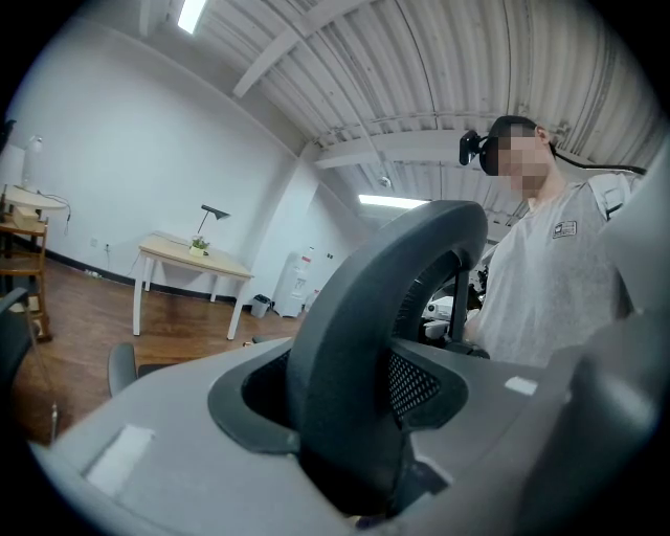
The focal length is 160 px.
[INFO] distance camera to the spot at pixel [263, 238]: 84.8 inches
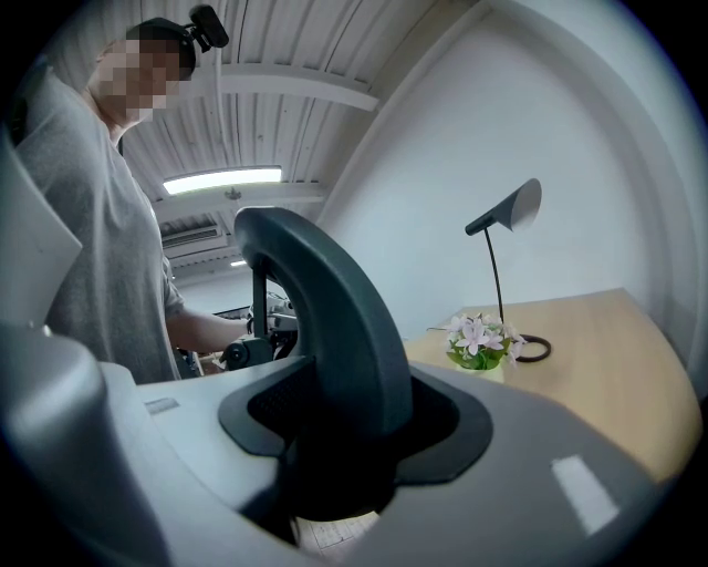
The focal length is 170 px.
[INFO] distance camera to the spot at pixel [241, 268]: 155.3 inches
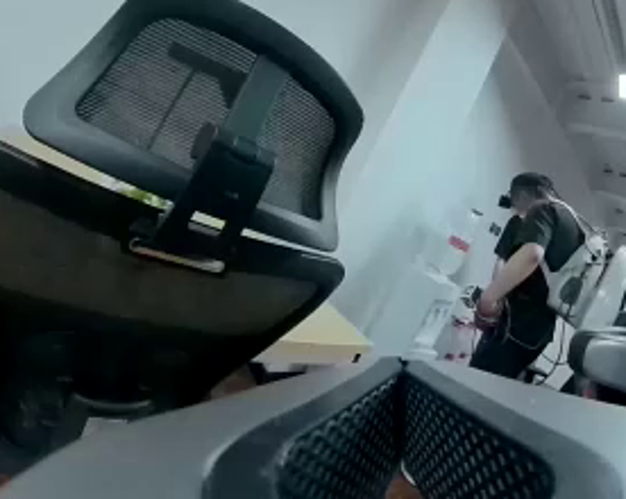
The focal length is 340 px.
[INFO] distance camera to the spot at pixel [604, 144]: 118.7 inches
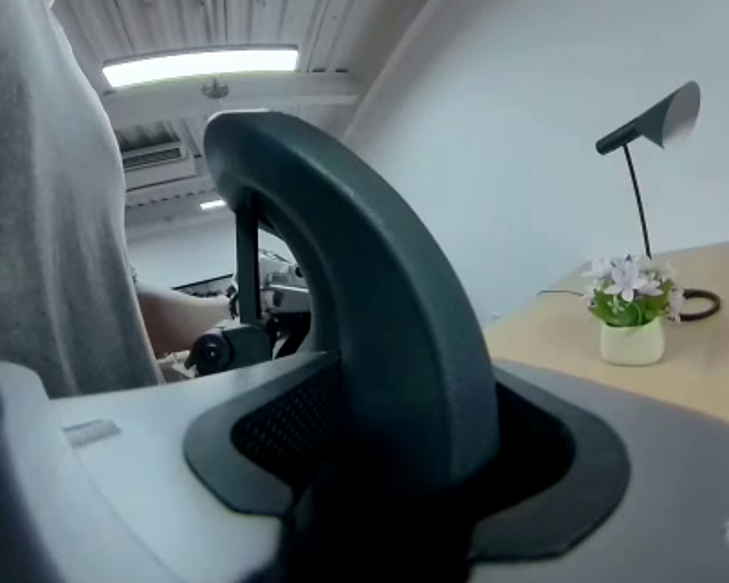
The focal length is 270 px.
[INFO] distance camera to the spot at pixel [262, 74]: 75.7 inches
